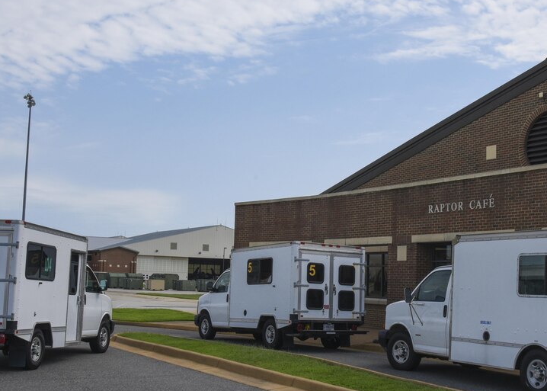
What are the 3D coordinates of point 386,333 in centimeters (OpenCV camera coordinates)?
(221, 270, 1455)

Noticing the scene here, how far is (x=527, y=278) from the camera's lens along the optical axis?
37.7 ft

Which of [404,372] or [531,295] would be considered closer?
[531,295]

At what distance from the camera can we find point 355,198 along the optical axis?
23.7 m

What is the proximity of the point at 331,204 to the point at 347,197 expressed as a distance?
0.70m

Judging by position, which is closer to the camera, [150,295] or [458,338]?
[458,338]

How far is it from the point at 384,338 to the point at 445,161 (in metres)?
11.5

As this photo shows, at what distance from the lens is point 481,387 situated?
12.2m

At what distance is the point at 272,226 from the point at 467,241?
14359 millimetres

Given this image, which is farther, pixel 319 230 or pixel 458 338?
pixel 319 230

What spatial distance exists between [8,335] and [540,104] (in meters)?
16.2

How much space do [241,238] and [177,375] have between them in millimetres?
15074

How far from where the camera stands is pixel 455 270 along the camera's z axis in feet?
42.1

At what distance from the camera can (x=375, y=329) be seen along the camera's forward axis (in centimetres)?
2267

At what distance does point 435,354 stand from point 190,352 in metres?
4.83

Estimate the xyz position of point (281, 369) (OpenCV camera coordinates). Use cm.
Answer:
(14, 293, 1259)

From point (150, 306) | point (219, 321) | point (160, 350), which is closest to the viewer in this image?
point (160, 350)

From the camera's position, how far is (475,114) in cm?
2384

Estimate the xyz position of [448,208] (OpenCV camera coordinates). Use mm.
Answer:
(4819, 358, 20515)

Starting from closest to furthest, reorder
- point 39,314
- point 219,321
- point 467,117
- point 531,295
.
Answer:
point 531,295 → point 39,314 → point 219,321 → point 467,117

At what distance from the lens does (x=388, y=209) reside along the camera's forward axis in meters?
22.5

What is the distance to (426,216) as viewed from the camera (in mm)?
21211

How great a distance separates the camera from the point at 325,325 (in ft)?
58.2
